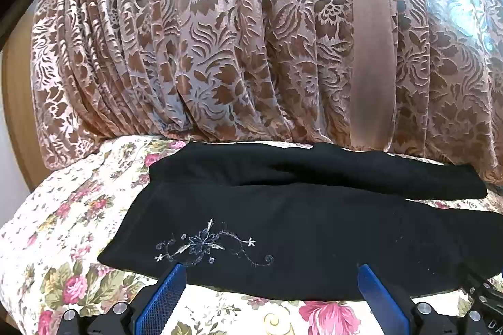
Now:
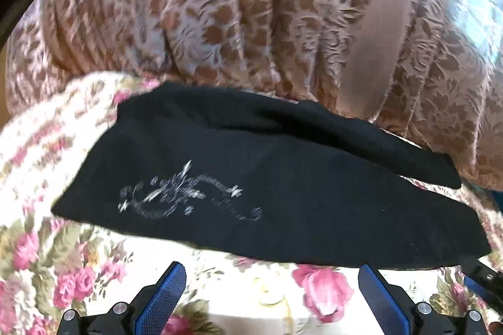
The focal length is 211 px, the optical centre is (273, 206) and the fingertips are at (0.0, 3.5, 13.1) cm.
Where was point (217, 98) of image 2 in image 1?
[235, 156]
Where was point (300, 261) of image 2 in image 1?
[310, 298]
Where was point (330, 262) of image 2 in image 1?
[341, 296]
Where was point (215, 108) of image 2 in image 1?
[234, 167]
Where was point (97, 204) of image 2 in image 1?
[137, 256]
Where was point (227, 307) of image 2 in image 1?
out of view
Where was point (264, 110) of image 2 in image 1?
[277, 164]
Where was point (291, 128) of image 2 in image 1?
[303, 175]
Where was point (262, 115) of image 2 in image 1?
[276, 168]
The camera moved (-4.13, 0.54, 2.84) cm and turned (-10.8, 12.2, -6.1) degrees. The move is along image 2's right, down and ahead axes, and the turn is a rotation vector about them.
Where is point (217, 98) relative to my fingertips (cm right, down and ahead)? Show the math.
Match in image 1: (235, 156)
Lens distortion: too large to triangulate
Depth ≈ 28.2 cm
Right of the camera ≈ -8.4 cm
Down from the camera ≈ -16.4 cm
Offset = (right, down, depth) − fingertips = (-8.4, -16.4, 28.2) − (0.0, 3.5, 13.1) = (-8.4, -19.9, 15.1) cm
Between the fingers? no
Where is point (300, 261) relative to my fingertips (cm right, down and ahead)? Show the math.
Match in image 1: (310, 298)
Lens distortion: small
With the camera's turn undone = (310, 298) rotated by (10.8, -12.2, 6.1) degrees = (257, 254)
Disparity in x = 257 − 300 = -43 px
Pixels from centre = 257 − 273 = -16 px
Depth = (focal length × move right − pixels from centre × move ahead) ÷ disparity = (211 × (-4.13) − (-16) × 2.84) ÷ (-43) = (-871.43 − (-45.44)) ÷ (-43) = -825.99 ÷ (-43) = 19.2 cm
Right of the camera ≈ 2.6 cm
Down from the camera ≈ 5.2 cm
Offset = (right, down, depth) − fingertips = (2.6, 5.2, 19.2) − (0.0, 3.5, 13.1) = (2.6, 1.7, 6.1) cm
Between the fingers? no
